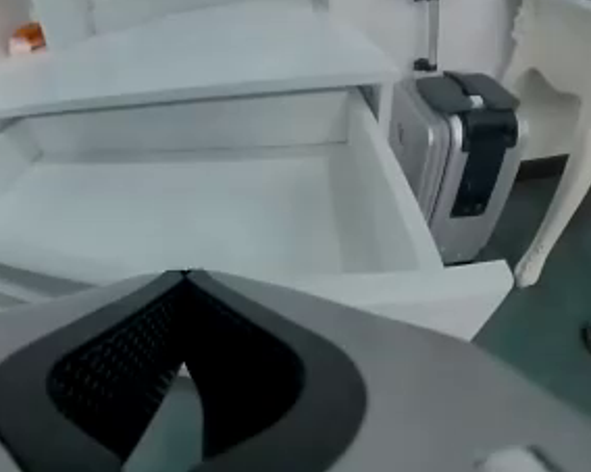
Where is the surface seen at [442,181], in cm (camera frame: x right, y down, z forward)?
(31.4, -9.9, 68.5)

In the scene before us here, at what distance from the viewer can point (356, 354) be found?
8.0 centimetres

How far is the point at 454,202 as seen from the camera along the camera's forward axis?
72.5 cm

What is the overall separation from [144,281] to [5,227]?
0.398m

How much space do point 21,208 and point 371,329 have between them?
1.546 ft

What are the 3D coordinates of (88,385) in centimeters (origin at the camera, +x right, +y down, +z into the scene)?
(-4.7, 4.1, 6.9)

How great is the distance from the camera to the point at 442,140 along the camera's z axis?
2.042 ft

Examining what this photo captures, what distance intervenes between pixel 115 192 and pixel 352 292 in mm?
335

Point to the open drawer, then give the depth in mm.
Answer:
[152, 202], 365 mm

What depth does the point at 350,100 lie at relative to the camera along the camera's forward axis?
36.9cm

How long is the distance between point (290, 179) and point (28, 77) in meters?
0.533

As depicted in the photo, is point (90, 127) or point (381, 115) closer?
point (381, 115)

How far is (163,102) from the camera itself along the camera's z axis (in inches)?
14.65

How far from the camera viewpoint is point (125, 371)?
84mm

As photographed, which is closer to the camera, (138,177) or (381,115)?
(381,115)

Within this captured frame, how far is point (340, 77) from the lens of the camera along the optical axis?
306 millimetres

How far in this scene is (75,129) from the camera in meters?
0.396

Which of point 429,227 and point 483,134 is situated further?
point 429,227
